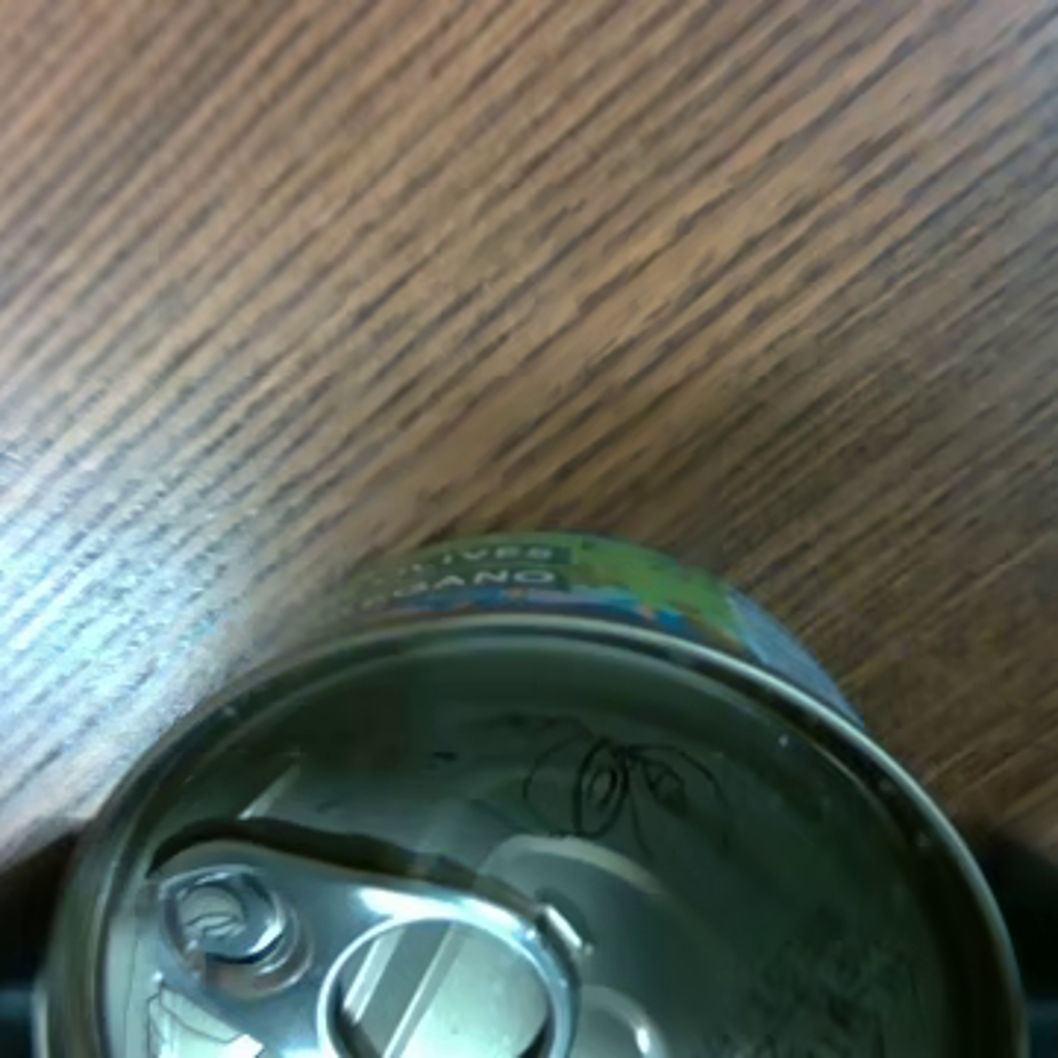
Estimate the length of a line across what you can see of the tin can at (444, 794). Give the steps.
Physical span ≈ 6.2 cm
Edges: (116, 794), (924, 794)
Span in the image = 924 - 116 = 808 px
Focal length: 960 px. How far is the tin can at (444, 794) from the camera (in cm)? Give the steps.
Depth = focal length * physical span / span in the image = 960 * 6.2 / 808 = 7.4 cm
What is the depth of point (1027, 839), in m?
0.103
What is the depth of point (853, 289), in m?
0.092
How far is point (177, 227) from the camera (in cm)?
9.5
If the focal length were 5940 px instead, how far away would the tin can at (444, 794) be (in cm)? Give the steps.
Depth = focal length * physical span / span in the image = 5940 * 6.2 / 808 = 45.6 cm
